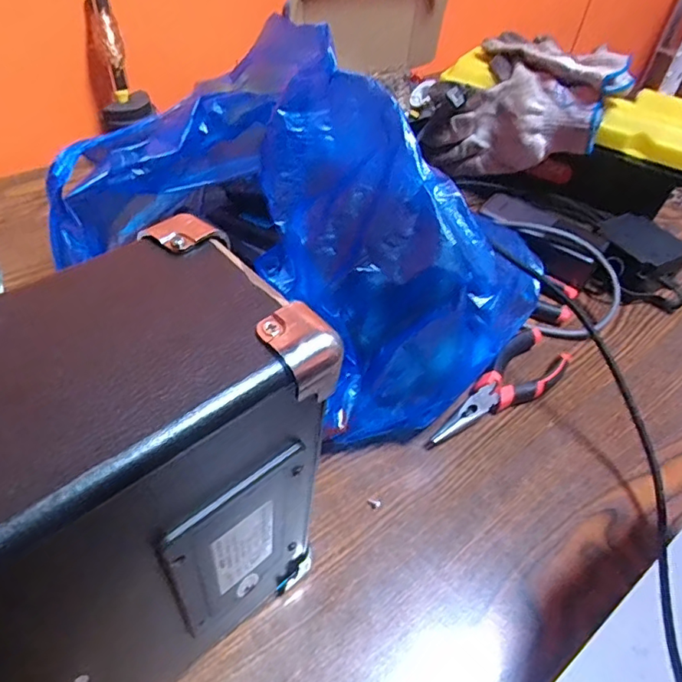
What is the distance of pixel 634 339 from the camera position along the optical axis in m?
0.496

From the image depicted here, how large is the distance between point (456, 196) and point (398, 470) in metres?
0.201

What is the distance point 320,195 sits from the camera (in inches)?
14.69

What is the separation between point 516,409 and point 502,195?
241mm

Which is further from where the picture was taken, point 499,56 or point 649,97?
point 499,56

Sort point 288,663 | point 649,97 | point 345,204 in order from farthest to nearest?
point 649,97 > point 345,204 > point 288,663

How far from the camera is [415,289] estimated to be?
35.1 cm

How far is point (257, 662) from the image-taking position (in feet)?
1.000

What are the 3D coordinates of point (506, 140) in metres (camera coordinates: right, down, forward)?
(0.182, -0.221, 0.590)

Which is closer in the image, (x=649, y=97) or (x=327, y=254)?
(x=327, y=254)

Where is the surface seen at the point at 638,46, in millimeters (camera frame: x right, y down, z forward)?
(1194, -1182, 2145)

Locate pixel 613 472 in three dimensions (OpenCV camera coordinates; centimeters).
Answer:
(20.5, 9.9, 40.2)

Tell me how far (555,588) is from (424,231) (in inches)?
9.69

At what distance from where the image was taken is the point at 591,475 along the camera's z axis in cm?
40.1

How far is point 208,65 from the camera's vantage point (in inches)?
26.44

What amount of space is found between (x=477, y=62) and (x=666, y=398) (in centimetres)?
40.9

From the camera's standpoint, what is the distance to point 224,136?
44.8cm

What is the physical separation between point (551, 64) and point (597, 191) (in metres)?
0.156

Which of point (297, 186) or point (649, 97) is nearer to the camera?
point (297, 186)

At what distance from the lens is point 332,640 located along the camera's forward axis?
31.6cm

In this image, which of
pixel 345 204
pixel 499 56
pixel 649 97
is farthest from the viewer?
pixel 499 56

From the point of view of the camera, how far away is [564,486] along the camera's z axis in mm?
395

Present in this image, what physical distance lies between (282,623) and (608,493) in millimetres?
249
